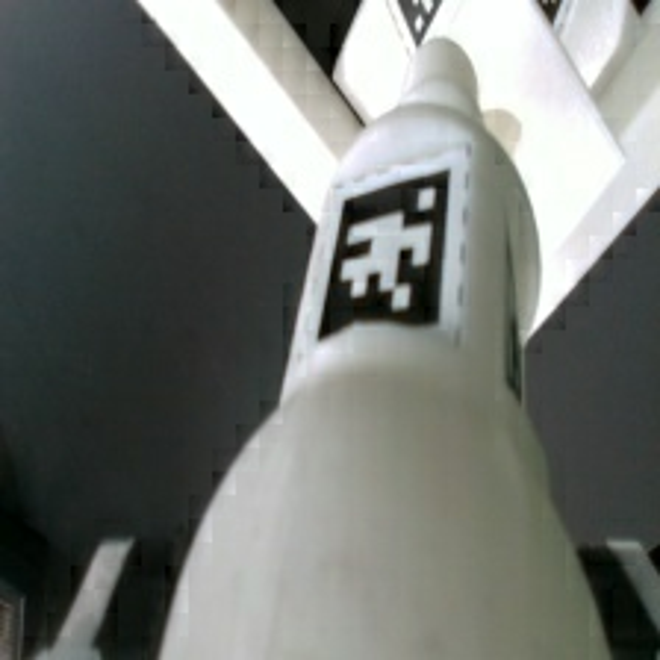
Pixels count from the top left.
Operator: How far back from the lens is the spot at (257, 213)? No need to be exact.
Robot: 0.24 m
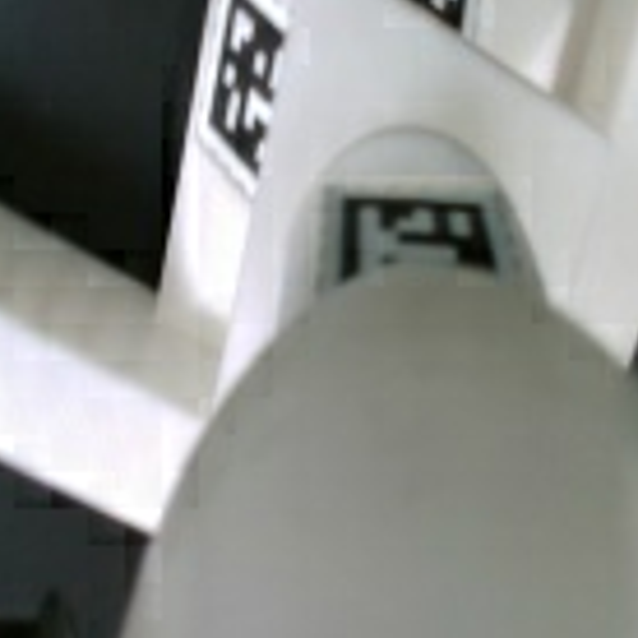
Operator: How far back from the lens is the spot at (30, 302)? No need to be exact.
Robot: 0.17 m
